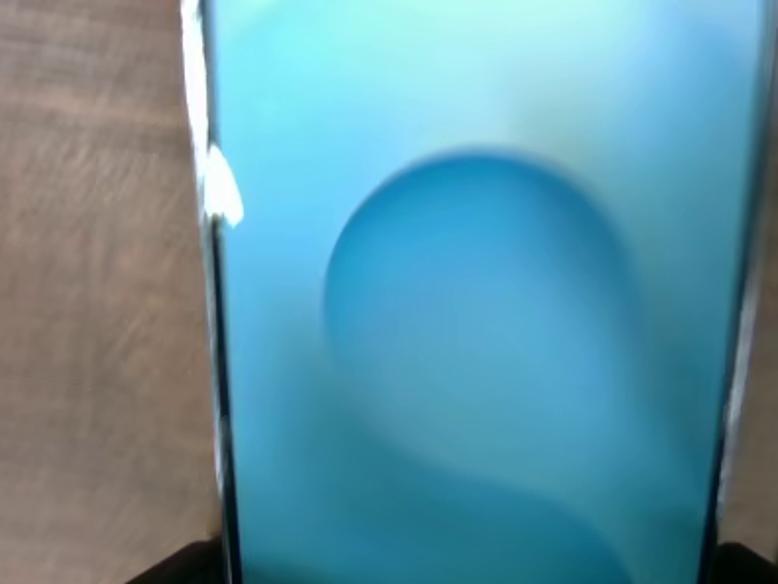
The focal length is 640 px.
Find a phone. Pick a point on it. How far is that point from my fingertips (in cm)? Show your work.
Where the fingertips would meet: pixel (467, 578), depth ≈ 9.5 cm
Phone: pixel (480, 264), depth ≈ 7.7 cm
Forward = object depth - fingertip depth = 7.7 - 9.5 = -1.8 cm
Right of the fingertips ≈ 0.2 cm
Down from the fingertips ≈ -4.4 cm
Distance = sqrt(forward^2 + right^2 + down^2) = sqrt((-1.8)^2 + 0.2^2 + (-4.4)^2) = 4.8 cm
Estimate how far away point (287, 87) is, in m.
0.073
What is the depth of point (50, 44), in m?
0.080
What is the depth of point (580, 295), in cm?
7.8
